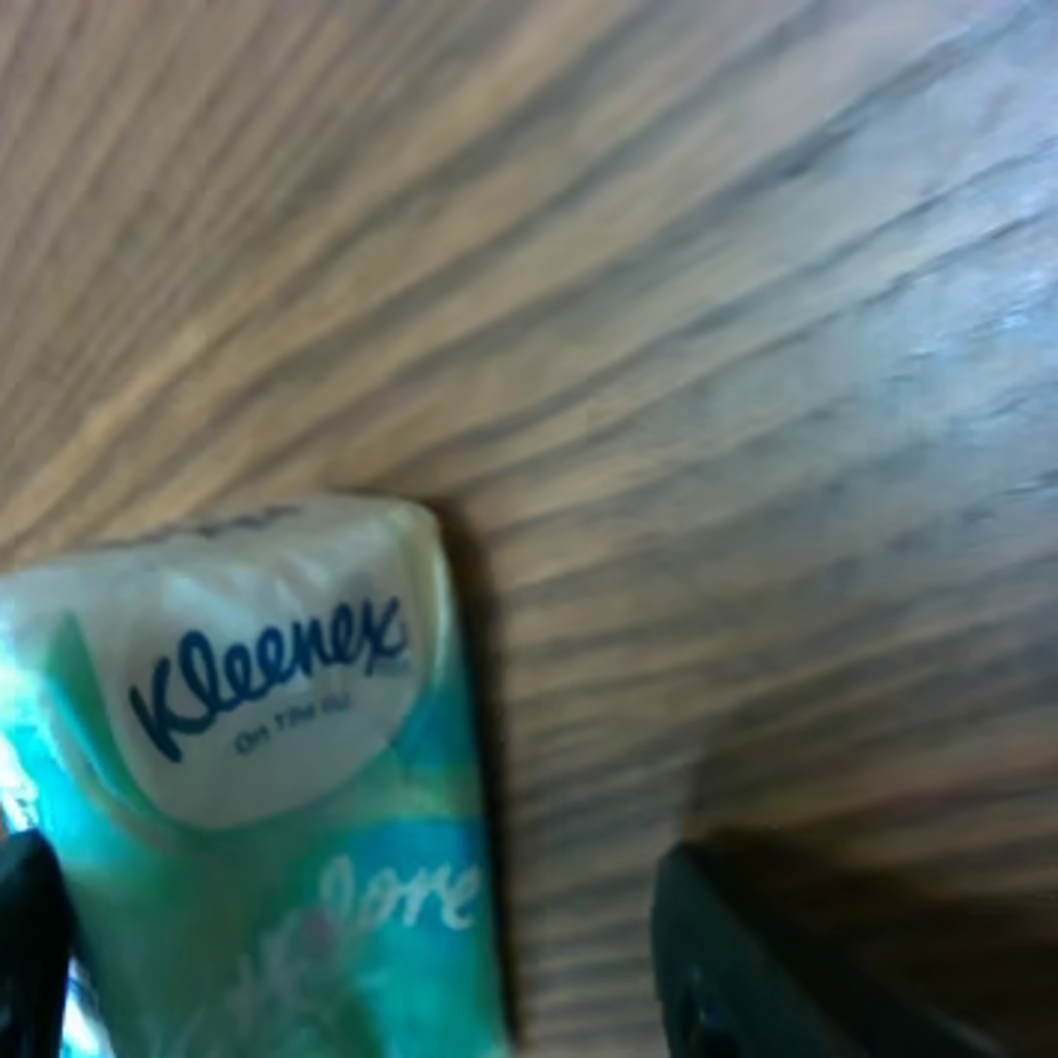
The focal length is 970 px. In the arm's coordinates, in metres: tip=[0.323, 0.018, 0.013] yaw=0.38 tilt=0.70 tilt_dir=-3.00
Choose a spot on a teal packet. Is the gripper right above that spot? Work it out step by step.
Teal packet: pixel (201, 680)
Going straight down, the gripper lands at: (473, 823)
Offset right in the image ≈ -0.014 m
Offset up in the image ≈ 0.021 m
Image right, in the arm's axes = (cos(yaw), sin(yaw)) = (cos(0.38), sin(0.38)) = (0.929, 0.371)
Image up, in the arm's axes = (-sin(yaw), cos(yaw)) = (-0.371, 0.929)
Move = offset right * image right + offset up * image up = -0.014 * (0.929, 0.371) + 0.021 * (-0.371, 0.929) = (-0.021, 0.014) m
New position = tip + move = (0.323, 0.018) + (-0.021, 0.014) = (0.302, 0.032) m
Length of the move = sqrt((-0.021)^2 + 0.014^2) = 0.025 m
Lined up (within 0.02 m)? 0.025 >= 0.02, so no
